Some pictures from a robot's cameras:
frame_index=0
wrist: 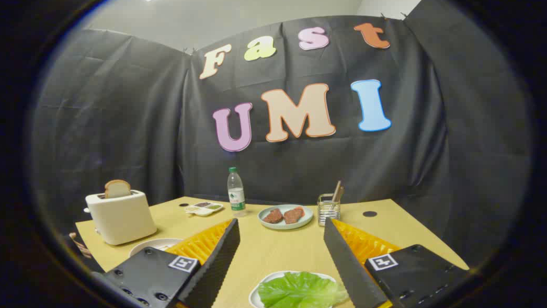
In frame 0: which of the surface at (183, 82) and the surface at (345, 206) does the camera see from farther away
The surface at (183, 82).
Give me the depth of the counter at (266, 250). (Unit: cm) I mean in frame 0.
42.0 centimetres.
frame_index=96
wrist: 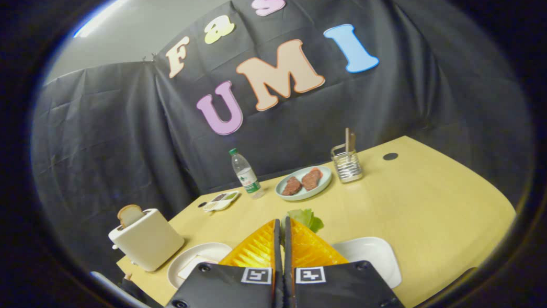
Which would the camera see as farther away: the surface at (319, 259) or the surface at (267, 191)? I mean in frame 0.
The surface at (267, 191).
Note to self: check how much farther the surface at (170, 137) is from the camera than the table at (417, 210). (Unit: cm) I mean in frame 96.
84.6 centimetres.
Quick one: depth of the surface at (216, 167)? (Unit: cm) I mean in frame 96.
109.6 centimetres.
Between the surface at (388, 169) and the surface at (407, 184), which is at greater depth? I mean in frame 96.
The surface at (388, 169).
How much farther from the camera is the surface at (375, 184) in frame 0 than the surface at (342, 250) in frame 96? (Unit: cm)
47.0 centimetres.
